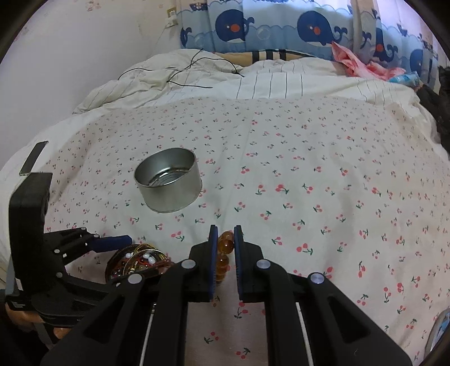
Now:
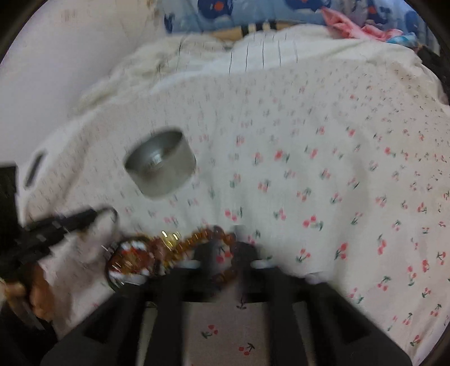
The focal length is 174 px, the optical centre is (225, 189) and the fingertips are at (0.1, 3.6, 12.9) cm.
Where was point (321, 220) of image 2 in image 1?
[312, 247]
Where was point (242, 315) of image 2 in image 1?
[239, 324]
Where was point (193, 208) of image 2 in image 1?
[198, 226]
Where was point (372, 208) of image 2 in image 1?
[355, 239]
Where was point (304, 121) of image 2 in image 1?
[304, 158]
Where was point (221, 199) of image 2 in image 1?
[225, 221]
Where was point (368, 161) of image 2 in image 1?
[356, 199]
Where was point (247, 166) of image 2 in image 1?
[250, 194]
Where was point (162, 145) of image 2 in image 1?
[170, 161]
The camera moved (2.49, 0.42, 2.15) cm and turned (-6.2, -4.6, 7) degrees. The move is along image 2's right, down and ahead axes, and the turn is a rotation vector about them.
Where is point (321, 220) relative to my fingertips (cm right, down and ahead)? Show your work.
Same point in image 1: (312, 247)
Lens distortion: too large to triangulate
Depth ≈ 13.8 cm
Right of the camera ≈ 8.7 cm
Down from the camera ≈ 2.8 cm
From the fingertips = (right, down, depth) - fingertips = (8.7, 2.8, 13.8) - (0.1, 3.6, 12.9) = (8.6, -0.8, 0.9) cm
If I closed now, would that point be between the fingertips? no
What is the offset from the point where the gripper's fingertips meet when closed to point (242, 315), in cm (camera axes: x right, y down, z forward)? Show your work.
Same point in image 1: (239, 324)
Lens distortion: too large to triangulate
Depth ≈ 11.0 cm
Right of the camera ≈ 1.3 cm
Down from the camera ≈ 10.0 cm
From the fingertips = (right, down, depth) - fingertips = (1.3, 10.0, 11.0) - (0.1, 3.6, 12.9) = (1.2, 6.4, -1.9) cm
If I closed now, would that point be between the fingertips? no
